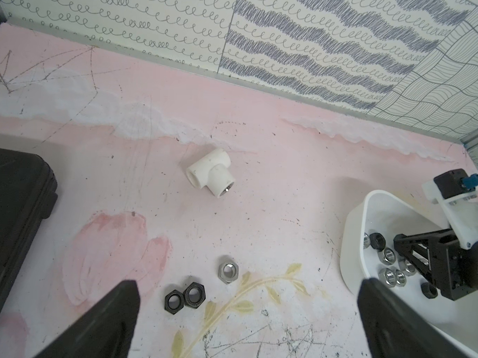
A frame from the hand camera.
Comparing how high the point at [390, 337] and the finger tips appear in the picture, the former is lower.
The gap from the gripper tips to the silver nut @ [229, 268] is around 0.22m.
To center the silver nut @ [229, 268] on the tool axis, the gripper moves 0.03m to the left and 0.17m down.
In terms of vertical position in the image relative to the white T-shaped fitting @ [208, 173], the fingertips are further down.
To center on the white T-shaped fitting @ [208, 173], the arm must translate left.
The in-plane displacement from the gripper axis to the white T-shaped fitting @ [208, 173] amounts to 0.06m to the left and 0.08m down.
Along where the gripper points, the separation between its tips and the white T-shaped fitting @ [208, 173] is 0.23m.
